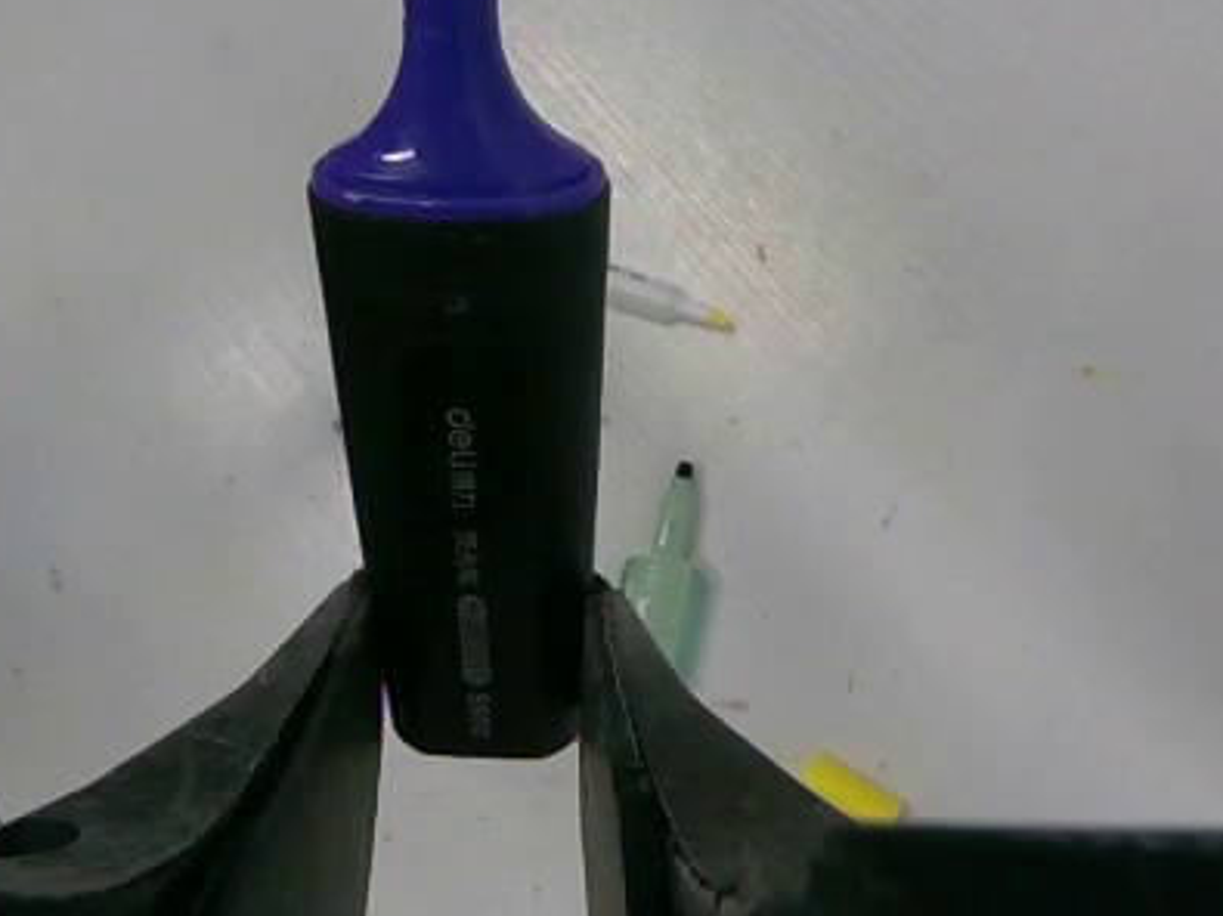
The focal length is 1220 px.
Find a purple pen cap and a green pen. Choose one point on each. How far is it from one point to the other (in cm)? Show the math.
Purple pen cap: pixel (456, 146), depth ~ 10.3 cm
Green pen: pixel (664, 580), depth ~ 39.5 cm
Difference in the image plane ~ 8.2 cm
Depth difference = 39.5 - 10.3 = 29.2 cm
Distance = sqrt(difference in the image plane**2 + depth difference**2) = sqrt(8.2**2 + 29.2**2) = 30.3 cm
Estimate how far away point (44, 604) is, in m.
0.472
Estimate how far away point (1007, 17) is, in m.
0.382
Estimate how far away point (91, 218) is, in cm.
47.1
